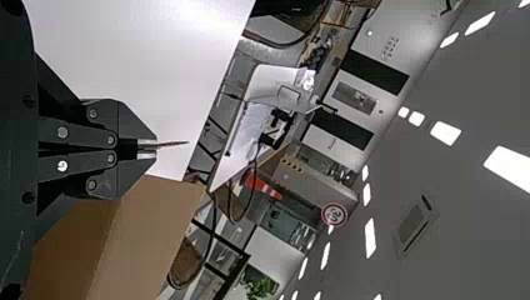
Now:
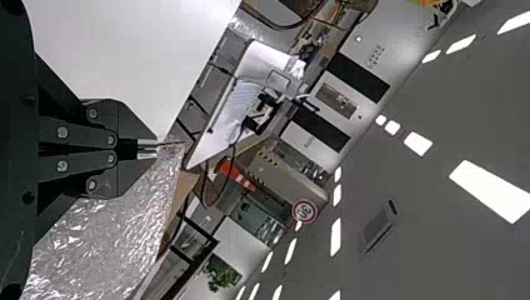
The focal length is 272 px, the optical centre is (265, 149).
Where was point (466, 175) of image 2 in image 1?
[503, 162]
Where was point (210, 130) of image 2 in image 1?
[228, 153]
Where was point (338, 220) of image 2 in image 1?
[370, 220]
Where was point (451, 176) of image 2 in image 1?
[486, 164]
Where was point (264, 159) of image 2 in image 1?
[288, 166]
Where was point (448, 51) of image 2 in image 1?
[466, 33]
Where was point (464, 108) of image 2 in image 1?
[491, 90]
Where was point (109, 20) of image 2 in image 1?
[121, 95]
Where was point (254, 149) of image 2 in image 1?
[276, 157]
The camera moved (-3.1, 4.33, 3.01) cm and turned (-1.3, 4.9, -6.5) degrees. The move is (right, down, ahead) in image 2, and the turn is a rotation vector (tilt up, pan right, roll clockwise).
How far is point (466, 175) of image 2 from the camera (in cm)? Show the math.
Match in image 1: (503, 162)
Lens distortion: small
With the camera's turn undone = (503, 162) rotated by (1.3, -4.9, 6.5) degrees = (462, 179)
Parallax in x = 462 - 466 = -4 px, too small to triangulate
Estimated depth ≈ 290.5 cm
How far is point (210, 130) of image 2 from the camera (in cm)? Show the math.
Match in image 1: (228, 153)
Lens distortion: small
With the camera's turn undone = (228, 153) rotated by (1.3, -4.9, 6.5) degrees = (204, 141)
Parallax in y = 141 - 130 = 11 px
Pixels from centre = 141 - 149 = -8 px
Depth = (focal length · move down - pixels from centre · move ahead) / parallax = (272 · 4.33 - (-8) · 3.01) / 11 = (1177.76 - (-24.08)) / 11 = 1201.84 / 11 = 109.3 cm
